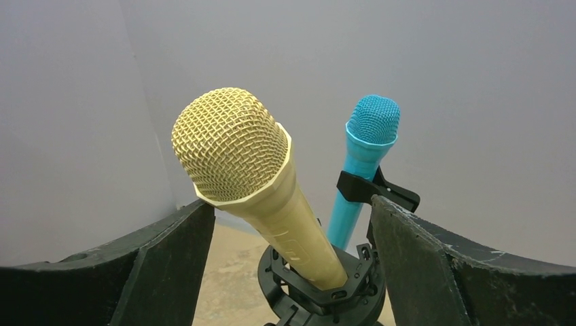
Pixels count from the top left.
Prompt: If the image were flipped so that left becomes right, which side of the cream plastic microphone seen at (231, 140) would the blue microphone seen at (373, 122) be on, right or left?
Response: left

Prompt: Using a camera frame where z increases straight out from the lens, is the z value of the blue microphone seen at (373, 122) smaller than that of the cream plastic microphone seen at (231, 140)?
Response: no

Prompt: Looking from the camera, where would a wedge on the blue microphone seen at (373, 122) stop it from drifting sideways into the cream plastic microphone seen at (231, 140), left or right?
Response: left

